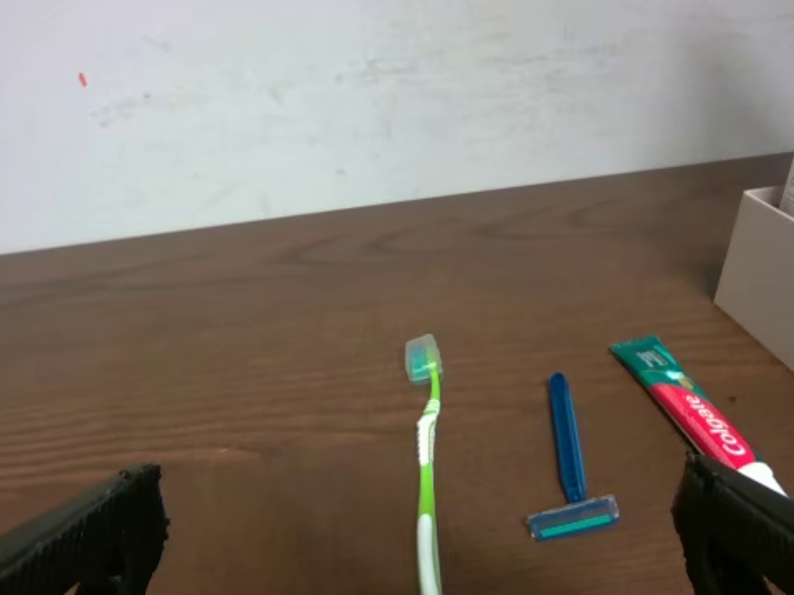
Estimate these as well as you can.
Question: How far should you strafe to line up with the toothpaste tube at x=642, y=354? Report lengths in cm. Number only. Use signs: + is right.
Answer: 15.3

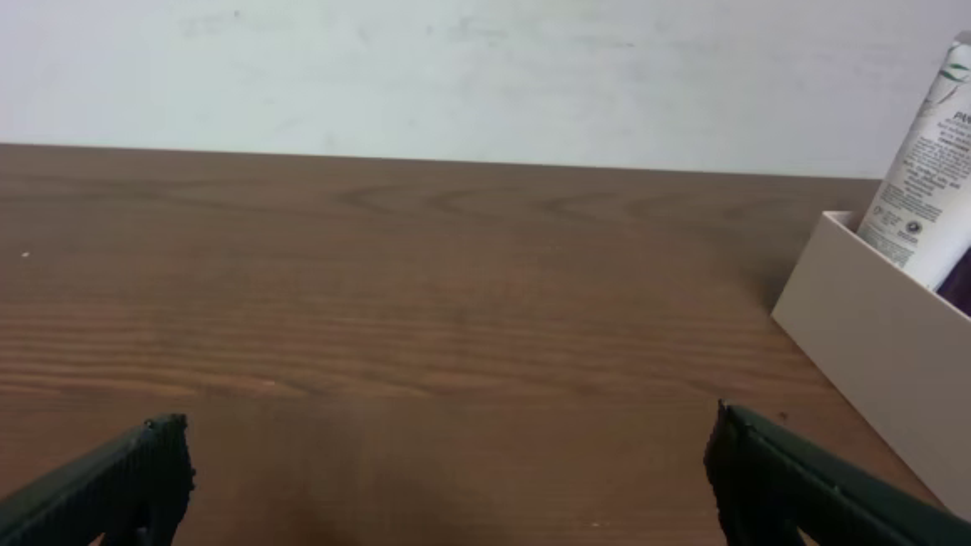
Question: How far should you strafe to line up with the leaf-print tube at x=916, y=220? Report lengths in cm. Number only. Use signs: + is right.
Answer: 27.6

